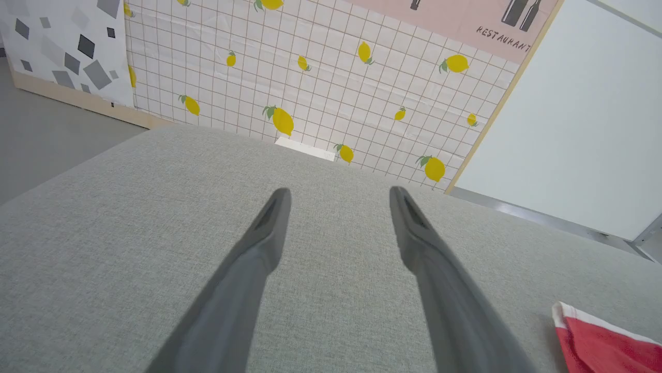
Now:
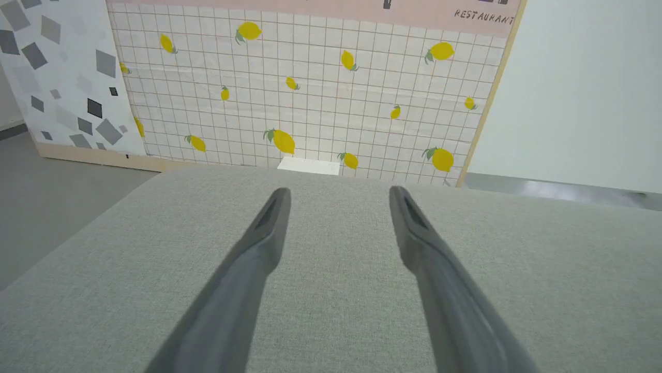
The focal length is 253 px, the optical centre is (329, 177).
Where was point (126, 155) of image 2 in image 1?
[111, 103]
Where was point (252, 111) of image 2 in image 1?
[257, 83]
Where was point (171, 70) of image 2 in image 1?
[179, 23]
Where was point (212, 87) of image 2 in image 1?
[219, 50]
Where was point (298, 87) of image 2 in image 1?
[308, 68]
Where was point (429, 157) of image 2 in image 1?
[422, 164]
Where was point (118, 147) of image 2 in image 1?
[104, 93]
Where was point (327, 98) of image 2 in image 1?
[335, 86]
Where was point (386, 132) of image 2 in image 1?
[387, 132]
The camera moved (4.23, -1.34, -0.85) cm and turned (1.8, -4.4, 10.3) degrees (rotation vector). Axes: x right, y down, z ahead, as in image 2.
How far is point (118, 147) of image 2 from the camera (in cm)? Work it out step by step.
Match in image 1: (104, 93)
Lens distortion: too large to triangulate
Depth: about 100.2 cm
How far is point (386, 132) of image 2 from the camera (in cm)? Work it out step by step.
Match in image 1: (387, 132)
Lens distortion: small
Without the rotation = (387, 132) rotated by (-1.8, 4.4, -10.3) degrees = (399, 128)
Parallax in x = 399 - 386 = 13 px
Pixels from centre = 399 - 329 = 70 px
Depth = (focal length * move right - pixels from centre * move ahead) / parallax = (253 * 4.23 - 70 * (-0.85)) / 13 = (1070.19 - (-59.5)) / 13 = 1129.69 / 13 = 86.9 cm
